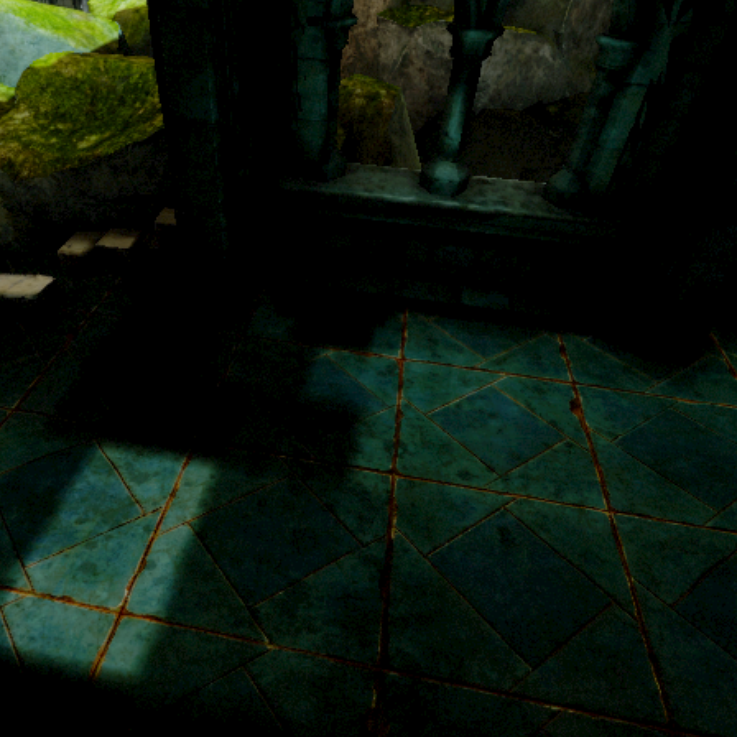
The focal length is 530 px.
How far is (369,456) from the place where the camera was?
3.54m

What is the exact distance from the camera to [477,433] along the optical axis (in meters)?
3.79

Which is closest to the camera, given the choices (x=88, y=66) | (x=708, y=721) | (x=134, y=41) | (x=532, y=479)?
(x=708, y=721)

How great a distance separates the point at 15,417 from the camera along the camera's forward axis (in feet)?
11.2

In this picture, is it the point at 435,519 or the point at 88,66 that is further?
the point at 88,66

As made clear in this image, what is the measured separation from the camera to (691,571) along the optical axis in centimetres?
325

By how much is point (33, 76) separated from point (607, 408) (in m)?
6.47

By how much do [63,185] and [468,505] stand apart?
444 centimetres

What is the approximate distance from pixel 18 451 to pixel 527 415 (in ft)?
11.3

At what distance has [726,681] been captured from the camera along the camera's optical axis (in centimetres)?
286

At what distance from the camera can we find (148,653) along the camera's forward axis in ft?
8.39

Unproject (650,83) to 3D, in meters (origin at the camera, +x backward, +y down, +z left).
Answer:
(-3.67, -1.97, -1.92)

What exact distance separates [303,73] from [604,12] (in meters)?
8.19

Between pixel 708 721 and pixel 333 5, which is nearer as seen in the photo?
pixel 708 721

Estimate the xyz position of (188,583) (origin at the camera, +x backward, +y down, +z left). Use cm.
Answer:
(-281, 113, 96)

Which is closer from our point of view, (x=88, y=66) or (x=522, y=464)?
(x=522, y=464)

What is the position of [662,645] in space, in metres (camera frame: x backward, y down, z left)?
(-2.94, 1.37, -1.44)

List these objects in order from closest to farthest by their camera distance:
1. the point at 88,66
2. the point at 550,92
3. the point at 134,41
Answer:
1. the point at 88,66
2. the point at 134,41
3. the point at 550,92

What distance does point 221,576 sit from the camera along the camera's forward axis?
2.86m

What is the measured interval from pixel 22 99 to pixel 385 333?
457cm

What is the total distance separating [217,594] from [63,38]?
22.6ft

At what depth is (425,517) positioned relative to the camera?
129 inches

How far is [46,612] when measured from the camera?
2.61 meters
